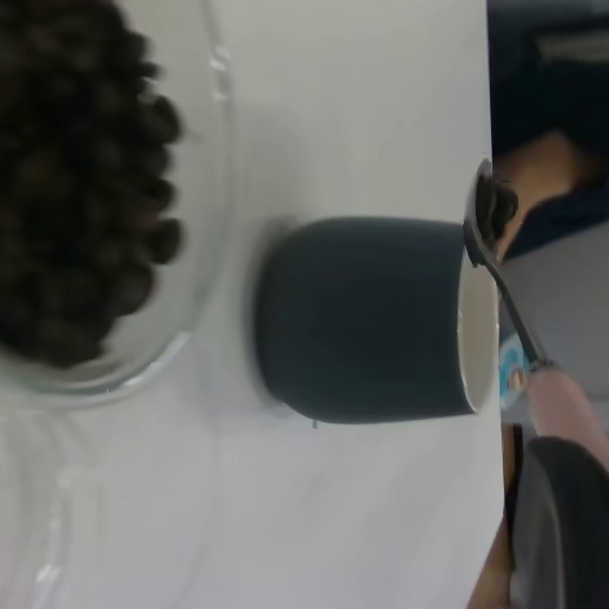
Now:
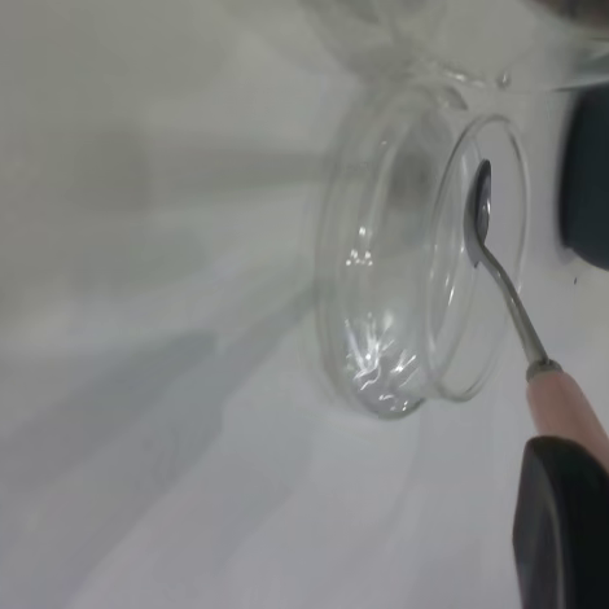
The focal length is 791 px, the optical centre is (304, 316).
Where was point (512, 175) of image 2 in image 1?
[163, 367]
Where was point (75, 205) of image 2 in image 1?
out of view
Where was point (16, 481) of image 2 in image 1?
out of view
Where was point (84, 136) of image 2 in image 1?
out of view
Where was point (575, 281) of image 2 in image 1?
[315, 427]
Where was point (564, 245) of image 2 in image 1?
[283, 397]
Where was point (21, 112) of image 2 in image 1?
out of view
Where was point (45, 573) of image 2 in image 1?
out of view
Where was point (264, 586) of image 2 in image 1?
out of view
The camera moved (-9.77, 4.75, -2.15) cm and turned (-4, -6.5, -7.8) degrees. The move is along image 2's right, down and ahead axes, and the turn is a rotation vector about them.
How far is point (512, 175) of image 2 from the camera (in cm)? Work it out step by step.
Match in image 1: (163, 367)
Lens distortion: small
Corrected for the turn = (163, 367) rotated by (4, 6.5, 7.8) degrees = (252, 298)
Shift in x = 252 - 512 = -260 px
Pixels from centre = 252 - 304 = -52 px
Depth = (focal length * move right - pixels from centre * move ahead) / shift = (791 * (-9.77) - (-52) * (-2.15)) / (-260) = (-7728.07 - 111.8) / (-260) = -7839.87 / (-260) = 30.2 cm
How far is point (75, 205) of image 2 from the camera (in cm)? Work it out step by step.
Match in image 1: out of view, so can't triangulate
Estimated depth ≈ 12.2 cm
